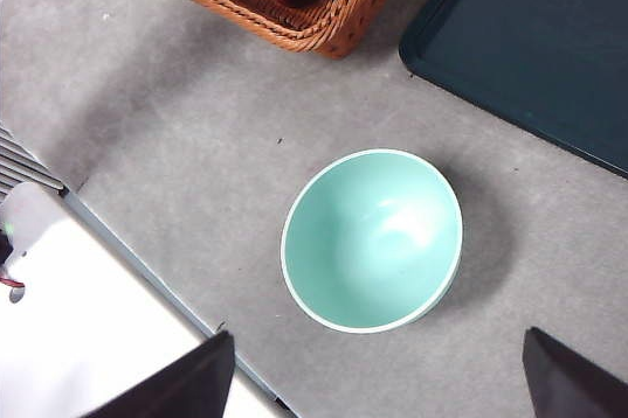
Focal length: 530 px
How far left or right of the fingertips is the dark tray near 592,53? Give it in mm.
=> 149 millimetres right
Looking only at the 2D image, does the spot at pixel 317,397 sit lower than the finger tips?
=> yes
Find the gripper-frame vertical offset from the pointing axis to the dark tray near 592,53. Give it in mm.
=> 47 millimetres up
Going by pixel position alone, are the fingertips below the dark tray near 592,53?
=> yes
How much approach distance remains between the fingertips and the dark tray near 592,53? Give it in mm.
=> 284 millimetres
